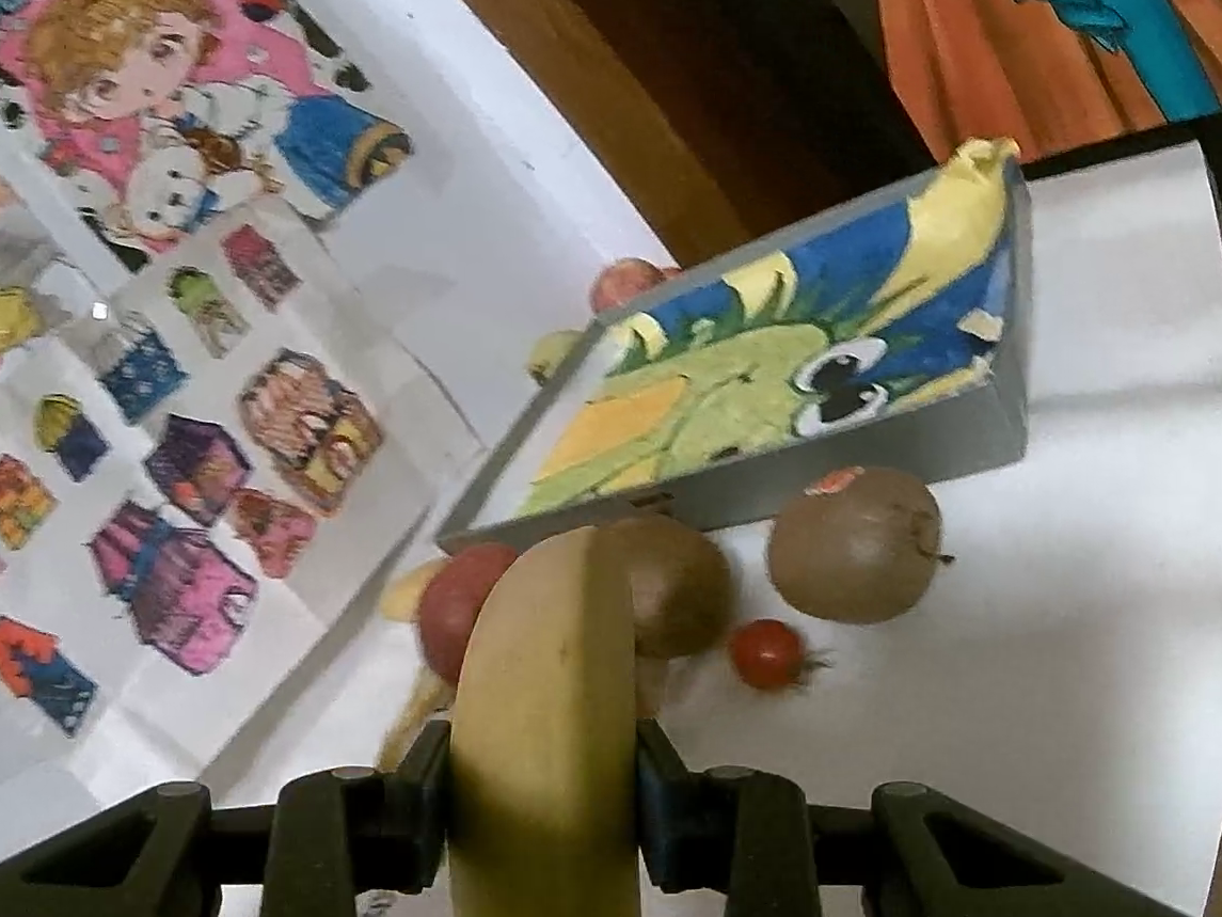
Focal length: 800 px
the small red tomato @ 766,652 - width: 1.0 inches.
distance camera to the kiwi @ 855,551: 9.6 inches.
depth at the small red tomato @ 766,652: 10.2 inches.
